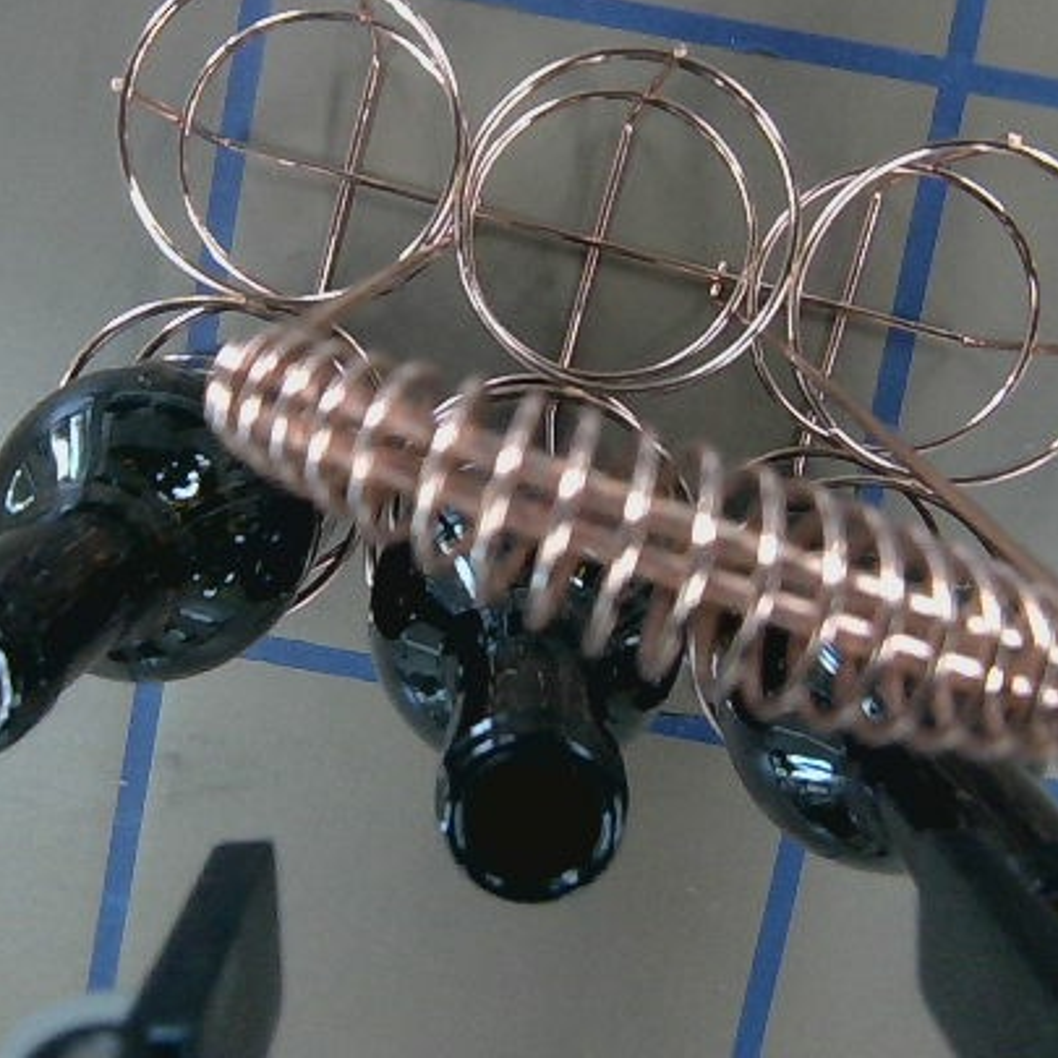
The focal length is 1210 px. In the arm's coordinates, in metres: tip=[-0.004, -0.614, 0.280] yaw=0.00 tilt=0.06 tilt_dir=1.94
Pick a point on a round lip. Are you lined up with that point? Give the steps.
Round lip: pixel (529, 808)
Going straight down, the gripper lands at: (589, 844)
Offset right in the image: about -0.008 m
Offset up in the image: about 0.005 m
Image right, in the arm's axes = (cos(yaw), sin(yaw)) = (cos(0.00), sin(0.00)) = (1.000, 0.000)
Image up, in the arm's axes = (-sin(yaw), cos(yaw)) = (0.000, 1.000)
Move = offset right * image right + offset up * image up = -0.008 * (1.000, 0.000) + 0.005 * (0.000, 1.000) = (-0.008, 0.005) m
New position = tip + move = (-0.004, -0.614) + (-0.008, 0.005) = (-0.012, -0.609) m
Distance to move = sqrt((-0.008)^2 + 0.005^2) = 0.009 m
Lined up (within 0.02 m)? 0.009 < 0.02, so yes
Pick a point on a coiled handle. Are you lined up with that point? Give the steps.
Coiled handle: pixel (706, 549)
Going straight down, the gripper lands at: (589, 844)
Offset right in the image: about 0.007 m
Offset up in the image: about 0.051 m
Image right, in the arm's axes = (cos(yaw), sin(yaw)) = (cos(0.00), sin(0.00)) = (1.000, 0.000)
Image up, in the arm's axes = (-sin(yaw), cos(yaw)) = (0.000, 1.000)
Move = offset right * image right + offset up * image up = 0.007 * (1.000, 0.000) + 0.051 * (0.000, 1.000) = (0.007, 0.051) m
New position = tip + move = (-0.004, -0.614) + (0.007, 0.051) = (0.003, -0.563) m
Distance to move = sqrt(0.007^2 + 0.051^2) = 0.051 m
Lined up (within 0.02 m)? 0.051 >= 0.02, so no
